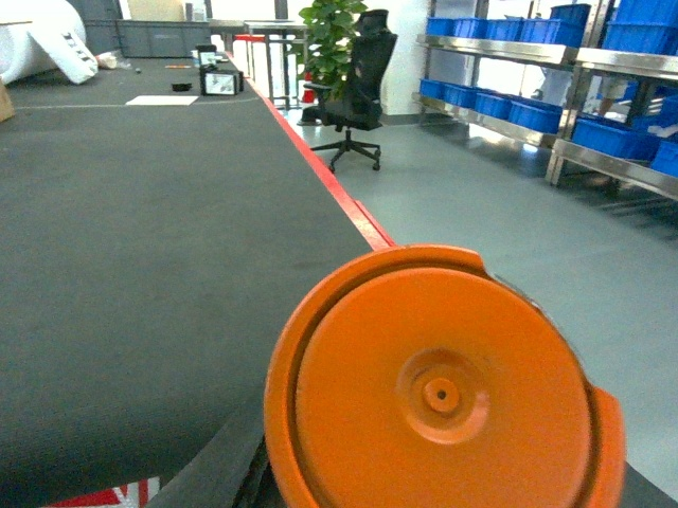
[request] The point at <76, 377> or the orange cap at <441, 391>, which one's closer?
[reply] orange cap at <441, 391>
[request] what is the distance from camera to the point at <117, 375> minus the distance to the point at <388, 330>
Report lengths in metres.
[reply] 0.32
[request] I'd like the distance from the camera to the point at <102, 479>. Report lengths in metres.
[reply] 0.35
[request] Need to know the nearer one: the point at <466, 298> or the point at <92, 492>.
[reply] point at <466, 298>
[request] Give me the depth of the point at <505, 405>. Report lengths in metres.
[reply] 0.07
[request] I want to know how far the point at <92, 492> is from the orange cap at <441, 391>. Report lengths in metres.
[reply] 0.39
